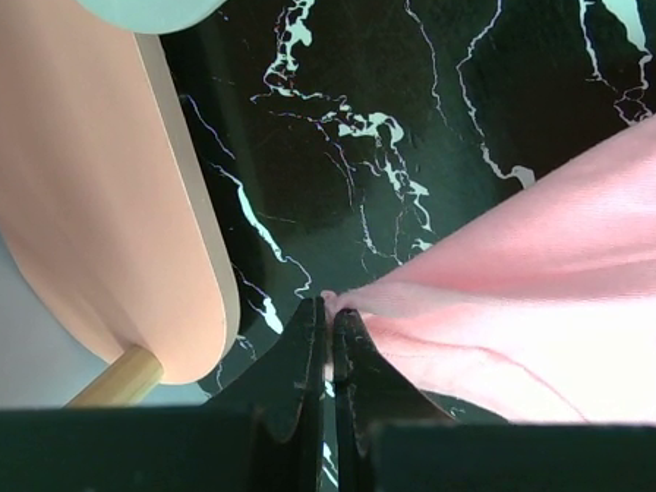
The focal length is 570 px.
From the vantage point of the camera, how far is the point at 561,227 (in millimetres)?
186

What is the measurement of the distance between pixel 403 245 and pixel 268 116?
90 millimetres

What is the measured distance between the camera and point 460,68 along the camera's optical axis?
0.222m

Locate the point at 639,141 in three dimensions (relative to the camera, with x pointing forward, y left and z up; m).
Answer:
(0.175, -0.097, 0.033)

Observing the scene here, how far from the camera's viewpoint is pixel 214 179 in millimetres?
312

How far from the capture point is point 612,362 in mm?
229

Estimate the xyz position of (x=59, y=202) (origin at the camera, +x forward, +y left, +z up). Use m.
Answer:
(0.336, 0.157, 0.025)

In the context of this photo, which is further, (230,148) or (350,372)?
(230,148)

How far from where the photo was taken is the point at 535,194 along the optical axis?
185 mm

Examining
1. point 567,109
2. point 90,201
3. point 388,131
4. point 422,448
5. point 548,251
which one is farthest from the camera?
point 90,201

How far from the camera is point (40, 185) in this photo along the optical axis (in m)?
0.335

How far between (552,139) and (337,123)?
9.3 cm

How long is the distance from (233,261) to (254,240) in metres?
0.025

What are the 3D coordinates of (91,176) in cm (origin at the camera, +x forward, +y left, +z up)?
(31.1, 12.8, 3.8)

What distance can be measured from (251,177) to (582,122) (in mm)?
162

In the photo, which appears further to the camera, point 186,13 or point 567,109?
point 567,109

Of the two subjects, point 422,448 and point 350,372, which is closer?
point 422,448

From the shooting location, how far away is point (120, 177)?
0.301 meters

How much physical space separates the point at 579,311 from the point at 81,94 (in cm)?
24.8

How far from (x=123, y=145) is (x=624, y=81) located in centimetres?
22.6

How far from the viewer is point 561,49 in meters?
0.202

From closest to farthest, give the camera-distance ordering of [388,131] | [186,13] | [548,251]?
1. [186,13]
2. [548,251]
3. [388,131]

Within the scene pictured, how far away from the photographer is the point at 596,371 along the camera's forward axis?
0.233 meters
